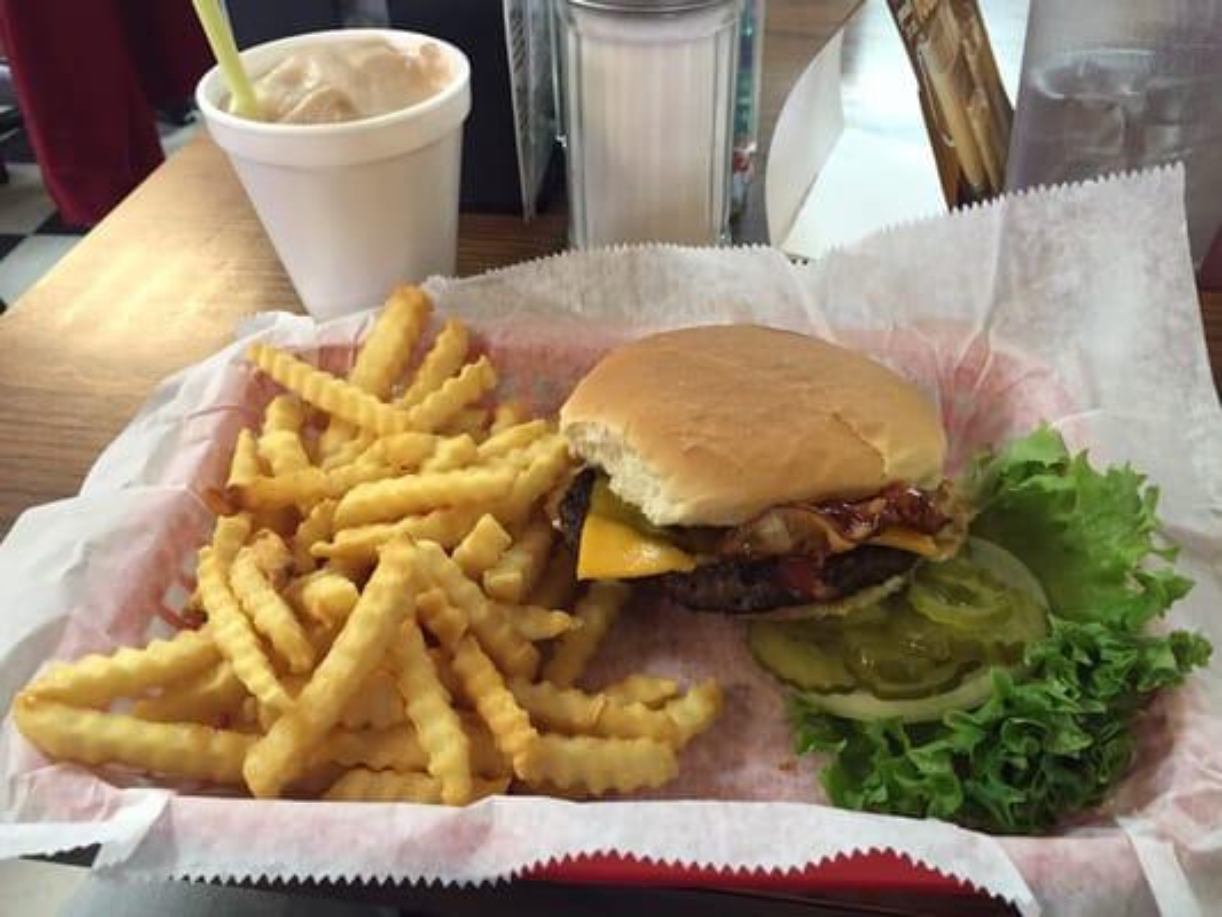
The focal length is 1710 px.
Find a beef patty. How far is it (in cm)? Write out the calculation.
Position in the image: (755, 569)
Endpoints: (567, 537), (906, 569)
Size in the image = √((906 − 567)² + (569 − 537)²) = 341 px
True size ≈ 9.3 cm
Depth = focal length × true size / size in the image = 1710 × 9.3 / 341 = 46.6 cm
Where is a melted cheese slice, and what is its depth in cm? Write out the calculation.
Position in the image: (661, 553)
Endpoints: (583, 539), (936, 544)
Size in the image = √((936 − 583)² + (544 − 539)²) = 353 px
True size ≈ 9.7 cm
Depth = focal length × true size / size in the image = 1710 × 9.7 / 353 = 47.0 cm
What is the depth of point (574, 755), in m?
0.423
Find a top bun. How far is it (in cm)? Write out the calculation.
Position in the image: (748, 422)
Endpoints: (560, 418), (941, 427)
Size in the image = √((941 − 560)² + (427 − 418)²) = 381 px
True size ≈ 10.7 cm
Depth = focal length × true size / size in the image = 1710 × 10.7 / 381 = 48.0 cm
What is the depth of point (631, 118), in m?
0.572
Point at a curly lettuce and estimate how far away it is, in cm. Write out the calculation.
Position in the image: (1058, 675)
Endpoints: (938, 817), (1145, 482)
Size in the image = √((1145 − 938)² + (817 − 482)²) = 394 px
True size ≈ 10.1 cm
Depth = focal length × true size / size in the image = 1710 × 10.1 / 394 = 43.8 cm
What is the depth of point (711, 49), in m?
0.556
